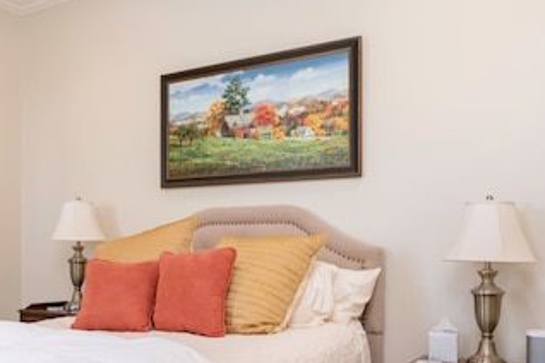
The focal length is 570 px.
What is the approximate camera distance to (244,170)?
3337 millimetres

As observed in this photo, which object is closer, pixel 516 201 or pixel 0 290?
pixel 516 201

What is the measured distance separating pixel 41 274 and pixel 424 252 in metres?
2.77

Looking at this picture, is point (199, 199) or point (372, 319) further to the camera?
point (199, 199)

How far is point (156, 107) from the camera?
3.72 m

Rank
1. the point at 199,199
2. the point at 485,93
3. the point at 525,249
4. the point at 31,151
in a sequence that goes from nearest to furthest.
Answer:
the point at 525,249
the point at 485,93
the point at 199,199
the point at 31,151

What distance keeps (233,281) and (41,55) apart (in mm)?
2623

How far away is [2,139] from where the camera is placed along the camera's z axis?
4.10 metres

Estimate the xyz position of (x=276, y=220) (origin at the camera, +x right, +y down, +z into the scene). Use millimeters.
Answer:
(14, 222, 3173)

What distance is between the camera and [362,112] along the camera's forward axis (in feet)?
10.1

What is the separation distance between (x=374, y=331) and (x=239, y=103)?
1503mm

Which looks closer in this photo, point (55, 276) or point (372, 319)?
point (372, 319)

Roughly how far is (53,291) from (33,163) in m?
0.99

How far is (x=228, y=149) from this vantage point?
3405mm

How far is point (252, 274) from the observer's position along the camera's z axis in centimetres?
264

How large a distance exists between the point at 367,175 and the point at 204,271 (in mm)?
1030

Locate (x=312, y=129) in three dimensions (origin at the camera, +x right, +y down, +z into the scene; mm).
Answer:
(205, -273, 3175)

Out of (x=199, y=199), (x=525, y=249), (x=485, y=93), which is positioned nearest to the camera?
(x=525, y=249)

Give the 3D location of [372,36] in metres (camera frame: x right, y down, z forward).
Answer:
(0.50, -0.73, 3.11)

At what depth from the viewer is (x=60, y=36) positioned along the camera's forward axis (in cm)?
414

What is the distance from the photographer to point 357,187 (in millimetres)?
3052

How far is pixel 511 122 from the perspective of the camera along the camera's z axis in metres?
2.76

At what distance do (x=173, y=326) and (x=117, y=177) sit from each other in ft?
5.33
